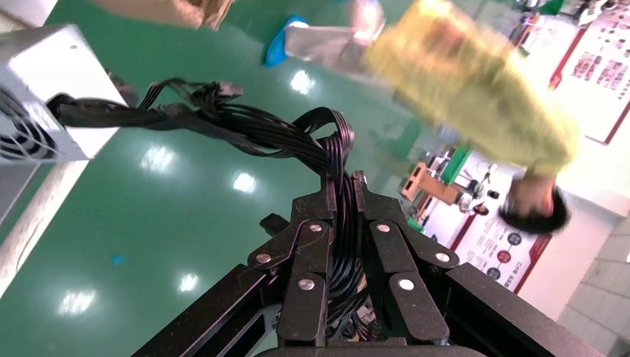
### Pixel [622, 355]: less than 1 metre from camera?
No.

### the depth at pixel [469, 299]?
About 0.1 metres.

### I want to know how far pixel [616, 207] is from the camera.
About 3.8 metres.

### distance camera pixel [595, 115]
About 4.0 metres.

